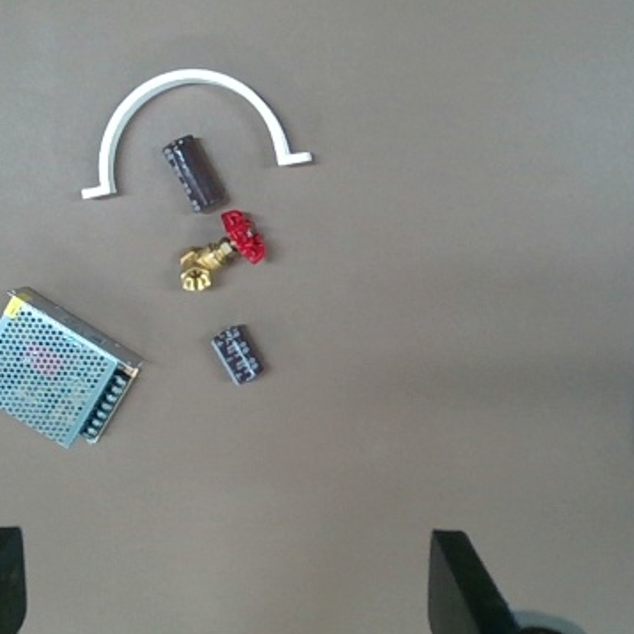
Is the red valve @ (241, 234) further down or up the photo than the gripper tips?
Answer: The red valve @ (241, 234) is further up in the photo.
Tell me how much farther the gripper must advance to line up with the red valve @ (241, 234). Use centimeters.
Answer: 41.7 cm along the approach axis.
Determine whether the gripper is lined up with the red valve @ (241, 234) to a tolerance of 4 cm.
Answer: nope
